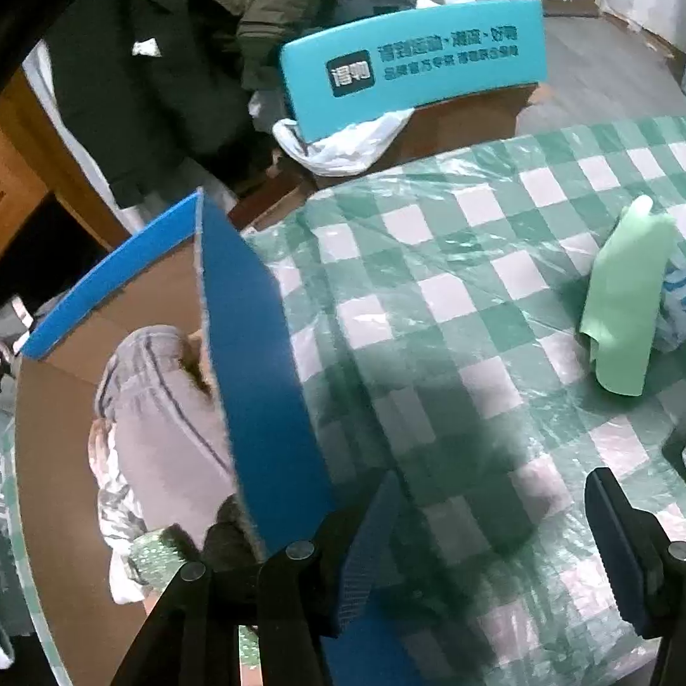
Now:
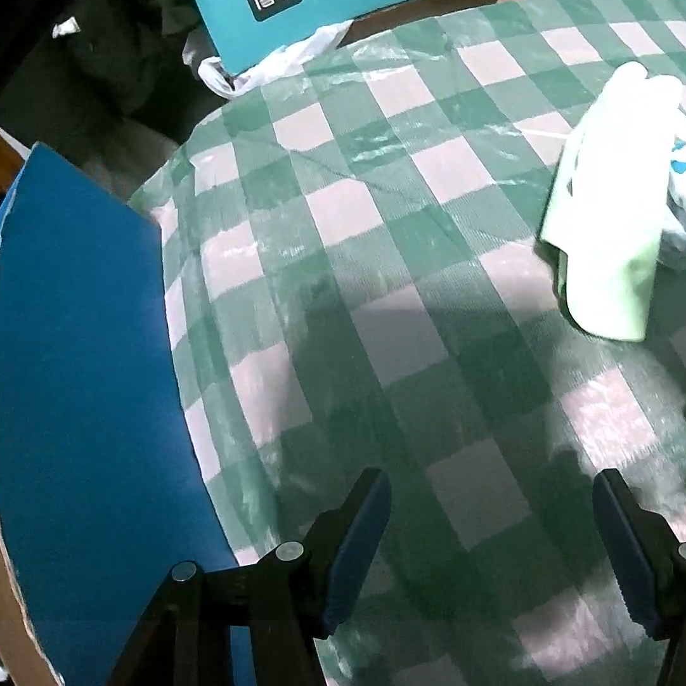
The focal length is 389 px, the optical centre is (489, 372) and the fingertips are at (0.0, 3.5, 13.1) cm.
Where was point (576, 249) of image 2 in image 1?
[604, 340]
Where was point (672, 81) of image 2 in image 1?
[668, 216]
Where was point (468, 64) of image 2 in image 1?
[527, 187]
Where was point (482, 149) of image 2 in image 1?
[539, 262]
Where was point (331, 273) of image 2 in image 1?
[444, 342]
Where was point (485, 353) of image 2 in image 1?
[544, 402]
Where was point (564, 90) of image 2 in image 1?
[594, 213]
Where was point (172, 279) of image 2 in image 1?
[299, 326]
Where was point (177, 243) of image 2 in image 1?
[303, 298]
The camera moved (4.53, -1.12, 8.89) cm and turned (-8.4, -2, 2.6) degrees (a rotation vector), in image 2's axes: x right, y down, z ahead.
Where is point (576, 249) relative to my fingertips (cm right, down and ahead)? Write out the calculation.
Match in image 1: (604, 340)
Lens distortion: small
Without the rotation = (604, 340) rotated by (8.4, 2, -2.6) degrees = (619, 275)
Disparity in x = 619 - 576 = 43 px
Pixels from centre = 619 - 489 = 130 px
Depth = (focal length × move right - pixels from centre × move ahead) / disparity = (389 × 4.53 - 130 × 8.89) / 43 = (1762.17 - 1155.7) / 43 = 606.47 / 43 = 14.1 cm
Right of the camera ≈ 3.3 cm
Down from the camera ≈ -4.7 cm
Offset = (right, down, depth) - fingertips = (3.3, -4.7, 14.1) - (0.0, 3.5, 13.1) = (3.3, -8.2, 1.0) cm
Between the fingers? no
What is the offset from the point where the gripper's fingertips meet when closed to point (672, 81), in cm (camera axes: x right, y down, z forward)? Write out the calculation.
Match in image 1: (668, 216)
Lens distortion: too large to triangulate
Estimated depth ≈ 13.8 cm
Right of the camera ≈ 9.2 cm
Down from the camera ≈ -14.6 cm
Offset = (right, down, depth) - fingertips = (9.2, -14.6, 13.8) - (0.0, 3.5, 13.1) = (9.2, -18.1, 0.7) cm
Between the fingers? no
